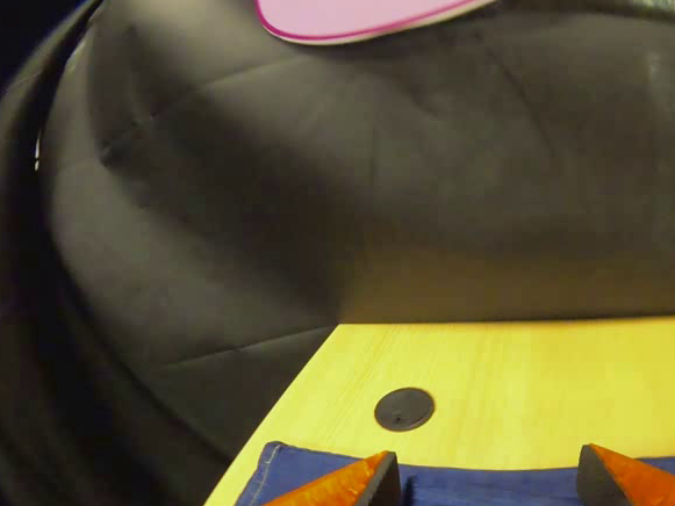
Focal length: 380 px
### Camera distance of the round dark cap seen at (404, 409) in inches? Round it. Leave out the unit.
12

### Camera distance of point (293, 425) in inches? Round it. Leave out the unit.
13

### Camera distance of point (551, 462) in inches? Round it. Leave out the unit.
7

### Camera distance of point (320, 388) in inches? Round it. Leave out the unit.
15

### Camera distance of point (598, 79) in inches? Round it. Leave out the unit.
6

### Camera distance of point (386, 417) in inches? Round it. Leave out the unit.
12

